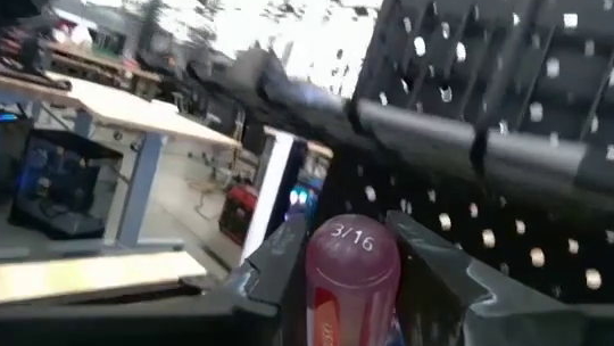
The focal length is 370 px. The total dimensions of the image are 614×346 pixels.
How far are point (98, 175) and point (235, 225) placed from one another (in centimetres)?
94.6

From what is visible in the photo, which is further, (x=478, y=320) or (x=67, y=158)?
(x=67, y=158)

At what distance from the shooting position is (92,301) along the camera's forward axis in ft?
1.470

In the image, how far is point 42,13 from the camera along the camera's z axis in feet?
1.105

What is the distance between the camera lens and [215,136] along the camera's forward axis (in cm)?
200.5

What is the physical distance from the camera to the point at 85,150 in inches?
74.00

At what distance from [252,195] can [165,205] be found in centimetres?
73.6

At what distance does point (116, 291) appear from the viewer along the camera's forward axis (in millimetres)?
483

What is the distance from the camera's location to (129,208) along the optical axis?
1908mm

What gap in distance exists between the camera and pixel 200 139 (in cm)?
182.9

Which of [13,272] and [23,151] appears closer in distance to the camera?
[13,272]

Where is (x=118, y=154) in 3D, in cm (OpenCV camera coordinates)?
(-102.4, -10.2, 198.9)

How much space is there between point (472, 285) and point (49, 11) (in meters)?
0.425

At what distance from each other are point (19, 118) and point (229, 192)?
50.90 inches

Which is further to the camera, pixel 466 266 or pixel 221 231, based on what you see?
pixel 221 231

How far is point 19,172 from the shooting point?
6.246ft

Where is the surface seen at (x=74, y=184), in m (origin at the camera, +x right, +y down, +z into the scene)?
(-1.208, 0.062, 1.891)

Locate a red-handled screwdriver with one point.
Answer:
(353, 280)
